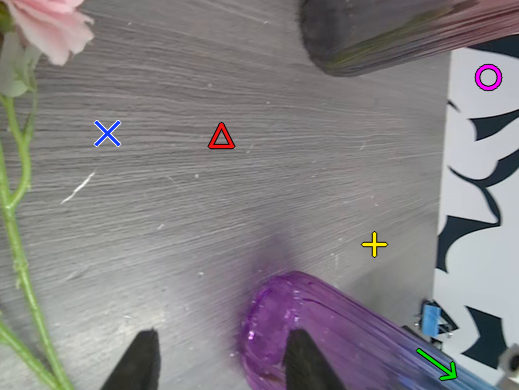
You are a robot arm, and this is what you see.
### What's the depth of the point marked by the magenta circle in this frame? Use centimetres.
67.8 cm

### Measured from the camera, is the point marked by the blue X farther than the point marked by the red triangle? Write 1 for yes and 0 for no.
0

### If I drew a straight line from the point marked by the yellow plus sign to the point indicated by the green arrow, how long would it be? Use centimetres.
25.7 cm

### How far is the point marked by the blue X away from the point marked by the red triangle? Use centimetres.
9.2 cm

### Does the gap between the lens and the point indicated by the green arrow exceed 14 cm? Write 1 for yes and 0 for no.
1

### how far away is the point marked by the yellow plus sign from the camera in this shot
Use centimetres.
49.3 cm

